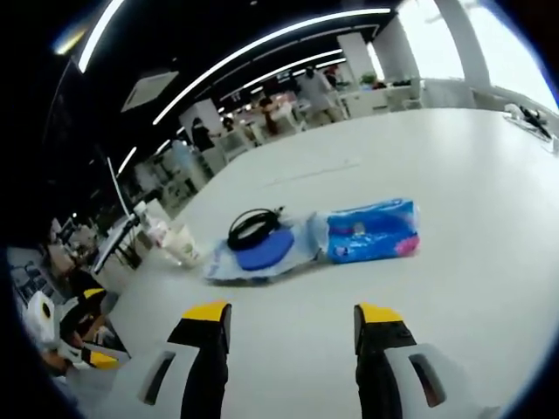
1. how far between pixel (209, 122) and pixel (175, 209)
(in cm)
Approximately 276.5 cm
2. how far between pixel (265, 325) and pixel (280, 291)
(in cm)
Approximately 5.1 cm
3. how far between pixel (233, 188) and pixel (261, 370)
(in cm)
Approximately 60.3 cm
